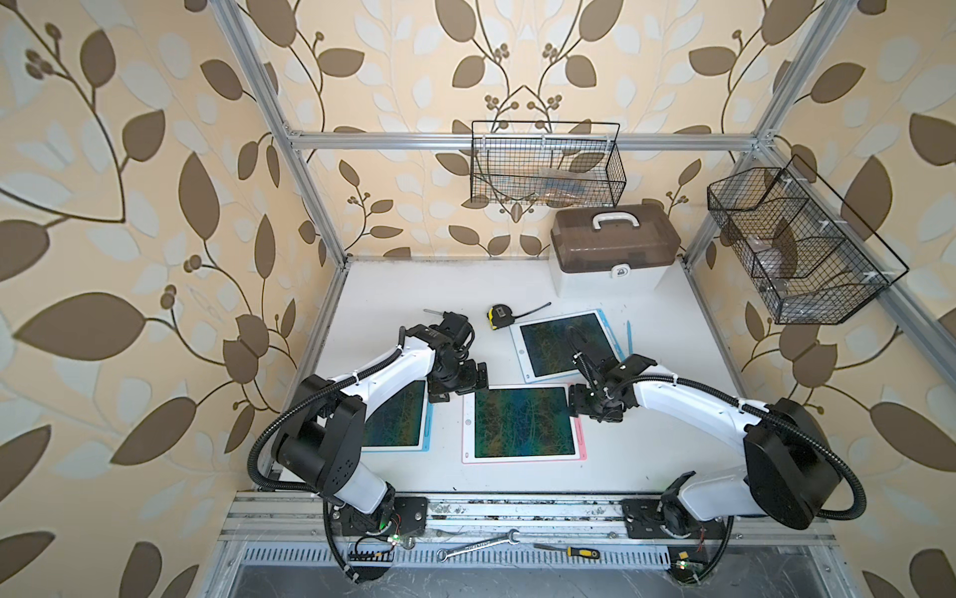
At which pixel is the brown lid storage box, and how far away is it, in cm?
(596, 256), 108.8 cm
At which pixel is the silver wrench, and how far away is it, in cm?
(442, 554), 72.2 cm
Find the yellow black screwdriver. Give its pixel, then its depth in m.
(579, 552), 0.713 m
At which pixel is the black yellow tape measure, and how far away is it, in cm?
(499, 316), 104.7 cm
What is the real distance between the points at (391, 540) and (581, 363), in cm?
51.0
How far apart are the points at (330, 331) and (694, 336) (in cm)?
104.6
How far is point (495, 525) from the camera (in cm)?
75.1
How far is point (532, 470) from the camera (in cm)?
84.0
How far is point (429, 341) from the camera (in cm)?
63.3
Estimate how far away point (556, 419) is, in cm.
88.8
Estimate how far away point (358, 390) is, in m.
0.492
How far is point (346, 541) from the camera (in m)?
0.735
